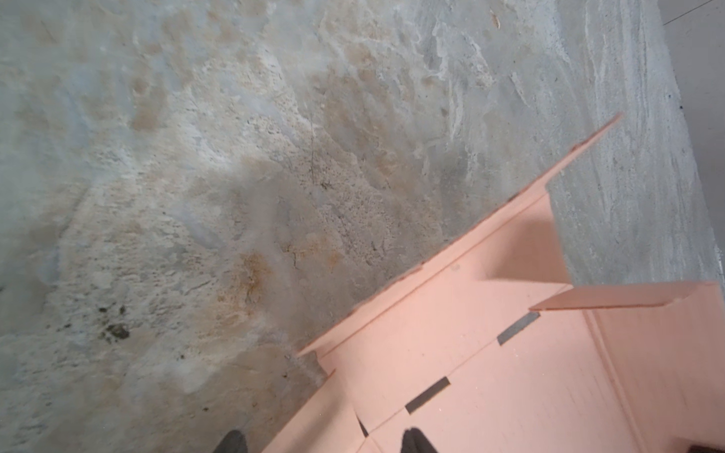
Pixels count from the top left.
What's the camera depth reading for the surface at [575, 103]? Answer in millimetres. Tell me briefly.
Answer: Roughly 289 millimetres from the viewpoint.
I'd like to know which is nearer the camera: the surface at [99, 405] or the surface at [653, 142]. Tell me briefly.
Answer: The surface at [99, 405] is closer to the camera.
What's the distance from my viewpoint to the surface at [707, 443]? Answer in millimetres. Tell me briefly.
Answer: Its depth is about 145 millimetres.
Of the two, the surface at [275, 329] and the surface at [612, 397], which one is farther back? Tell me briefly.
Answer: The surface at [612, 397].
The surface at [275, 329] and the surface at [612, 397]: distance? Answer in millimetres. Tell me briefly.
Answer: Straight line: 152 millimetres.
